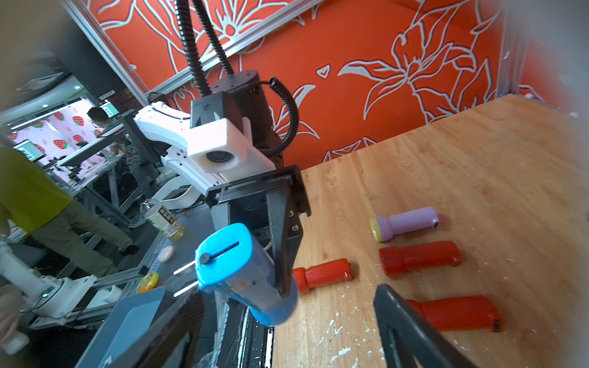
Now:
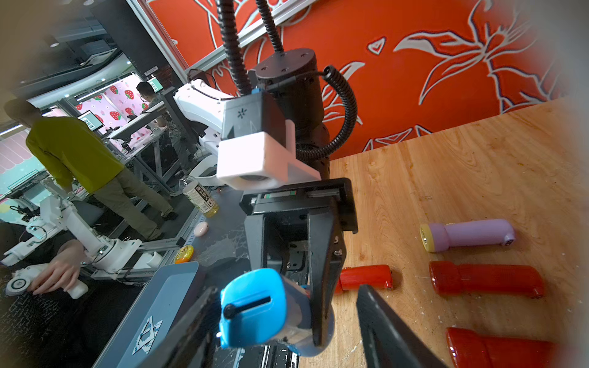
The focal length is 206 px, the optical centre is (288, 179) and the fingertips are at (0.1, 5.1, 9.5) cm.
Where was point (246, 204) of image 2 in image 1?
[212, 199]
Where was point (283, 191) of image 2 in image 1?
[244, 182]
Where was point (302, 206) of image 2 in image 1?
[261, 189]
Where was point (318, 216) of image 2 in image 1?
[275, 193]
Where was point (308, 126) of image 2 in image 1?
[260, 135]
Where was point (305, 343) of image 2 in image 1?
[273, 302]
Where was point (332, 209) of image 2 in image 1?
[285, 187]
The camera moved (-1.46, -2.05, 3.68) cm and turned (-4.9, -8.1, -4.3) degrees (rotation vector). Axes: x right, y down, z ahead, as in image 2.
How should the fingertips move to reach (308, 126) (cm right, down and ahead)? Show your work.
In image 1: (260, 135)
Lens distortion: small
Corrected for the turn = (260, 135) rotated by (4.9, 8.1, 4.3) degrees = (293, 116)
Shift in x = 293 - 308 = -15 px
Pixels from centre = 293 - 288 = 5 px
Depth = (focal length × move right - pixels from centre × move ahead) / shift = (206 × (-1.46) - 5 × 3.68) / (-15) = (-300.76 - 18.4) / (-15) = -319.16 / (-15) = 21.3 cm
Right of the camera ≈ 2.1 cm
Down from the camera ≈ -5.1 cm
Offset = (right, down, depth) - fingertips = (2.1, -5.1, 21.3) - (0.1, 5.1, 9.5) = (2.0, -10.2, 11.8) cm
Between the fingers? no
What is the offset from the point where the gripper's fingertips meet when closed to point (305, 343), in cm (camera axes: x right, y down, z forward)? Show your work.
In image 1: (273, 302)
Lens distortion: small
Corrected for the turn = (273, 302) rotated by (4.9, 8.1, 4.3) degrees = (294, 279)
Shift in y = 279 - 343 = -64 px
Pixels from centre = 279 - 179 = 100 px
Depth = (focal length × move down - pixels from centre × move ahead) / shift = (206 × (-2.05) - 100 × 3.68) / (-64) = (-422.3 - 368) / (-64) = -790.3 / (-64) = 12.3 cm
Right of the camera ≈ 1.0 cm
Down from the camera ≈ 9.1 cm
Offset = (right, down, depth) - fingertips = (1.0, 9.1, 12.3) - (0.1, 5.1, 9.5) = (0.9, 4.0, 2.8) cm
Between the fingers? no
